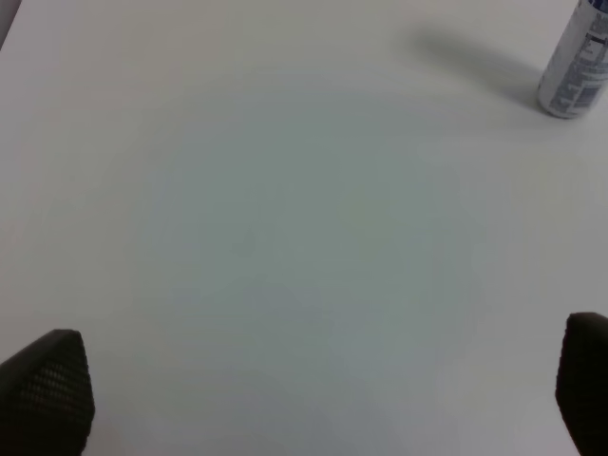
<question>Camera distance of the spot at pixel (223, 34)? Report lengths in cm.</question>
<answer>52.7cm</answer>
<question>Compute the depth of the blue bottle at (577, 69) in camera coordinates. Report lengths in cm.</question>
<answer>44.5cm</answer>
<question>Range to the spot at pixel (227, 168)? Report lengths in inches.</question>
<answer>17.4in</answer>
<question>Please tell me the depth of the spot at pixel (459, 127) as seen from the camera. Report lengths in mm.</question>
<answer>474mm</answer>
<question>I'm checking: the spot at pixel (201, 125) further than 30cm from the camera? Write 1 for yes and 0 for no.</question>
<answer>1</answer>
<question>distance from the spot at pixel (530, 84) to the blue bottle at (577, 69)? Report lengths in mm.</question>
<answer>61mm</answer>
